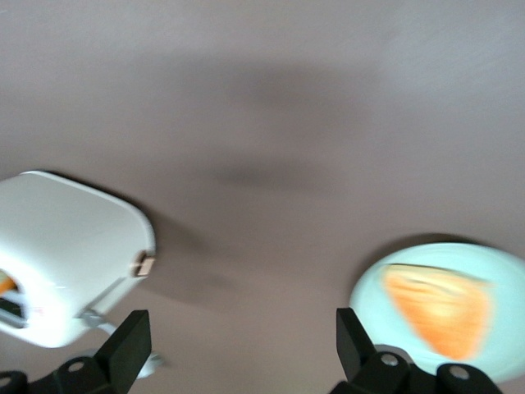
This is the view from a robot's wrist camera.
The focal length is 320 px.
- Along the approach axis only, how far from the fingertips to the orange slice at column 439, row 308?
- 17.5 cm
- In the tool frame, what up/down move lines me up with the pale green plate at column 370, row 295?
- down: 9.6 cm
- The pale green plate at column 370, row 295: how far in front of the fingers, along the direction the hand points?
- 22.4 cm
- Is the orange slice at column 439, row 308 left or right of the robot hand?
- right
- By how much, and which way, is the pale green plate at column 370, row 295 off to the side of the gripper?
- right: 13.7 cm
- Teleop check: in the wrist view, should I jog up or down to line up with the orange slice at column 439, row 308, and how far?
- down: 9.0 cm
